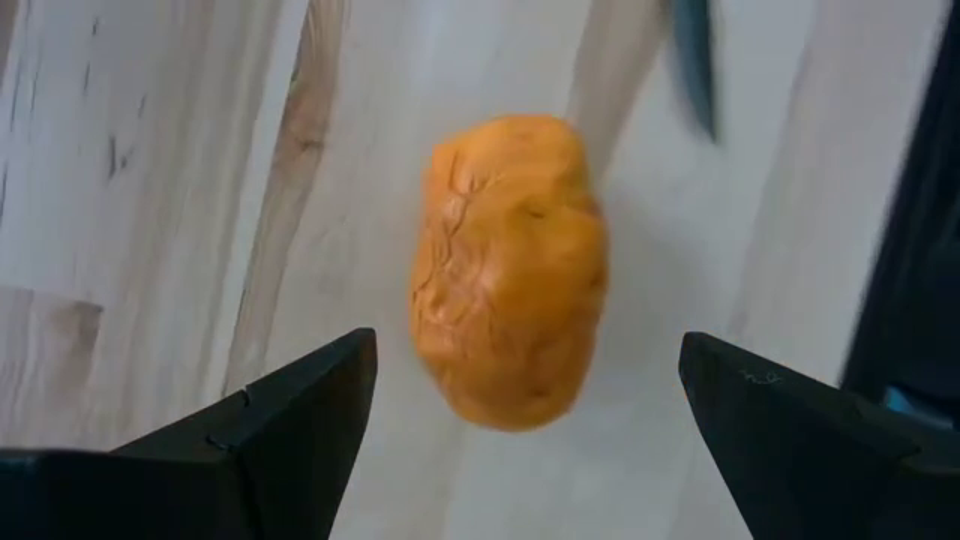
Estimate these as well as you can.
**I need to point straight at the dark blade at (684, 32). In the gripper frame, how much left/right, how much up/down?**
It's 0.062 meters to the right and 0.078 meters up in the gripper's frame.

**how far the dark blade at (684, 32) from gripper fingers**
0.140 meters, roughly.

